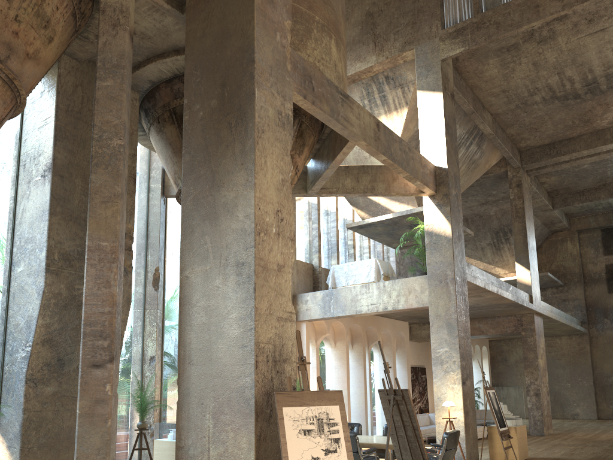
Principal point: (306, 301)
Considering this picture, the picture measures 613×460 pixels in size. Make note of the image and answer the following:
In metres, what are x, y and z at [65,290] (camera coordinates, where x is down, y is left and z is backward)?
(-0.14, 3.28, -7.15)

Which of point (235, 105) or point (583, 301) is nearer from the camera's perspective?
point (235, 105)

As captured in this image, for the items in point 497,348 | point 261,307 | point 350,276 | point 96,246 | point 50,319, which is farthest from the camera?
point 497,348

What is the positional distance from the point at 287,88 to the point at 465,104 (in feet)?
31.2

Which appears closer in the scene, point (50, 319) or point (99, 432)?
point (99, 432)

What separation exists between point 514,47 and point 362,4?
392 cm

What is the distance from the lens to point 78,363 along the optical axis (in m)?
7.48

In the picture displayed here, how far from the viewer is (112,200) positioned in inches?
217

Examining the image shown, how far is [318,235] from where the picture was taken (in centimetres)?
1513

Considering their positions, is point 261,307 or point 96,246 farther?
point 96,246

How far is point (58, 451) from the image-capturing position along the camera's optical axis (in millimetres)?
7172

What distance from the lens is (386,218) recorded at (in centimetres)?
1456

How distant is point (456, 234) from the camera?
11.3 meters

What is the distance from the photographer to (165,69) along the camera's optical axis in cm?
792

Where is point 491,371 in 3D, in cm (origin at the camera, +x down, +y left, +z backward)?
(354, -930, -2641)

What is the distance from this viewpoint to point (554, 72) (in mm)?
13313

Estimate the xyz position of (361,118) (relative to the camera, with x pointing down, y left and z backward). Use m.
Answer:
(-3.12, -0.94, -8.98)

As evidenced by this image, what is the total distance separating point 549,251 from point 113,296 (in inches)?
964

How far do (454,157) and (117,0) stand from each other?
803cm

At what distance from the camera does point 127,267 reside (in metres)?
8.00

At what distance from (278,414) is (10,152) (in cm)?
4434

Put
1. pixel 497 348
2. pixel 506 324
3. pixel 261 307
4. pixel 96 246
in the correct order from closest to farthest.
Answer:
pixel 261 307 → pixel 96 246 → pixel 506 324 → pixel 497 348

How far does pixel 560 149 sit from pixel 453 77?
6.18m
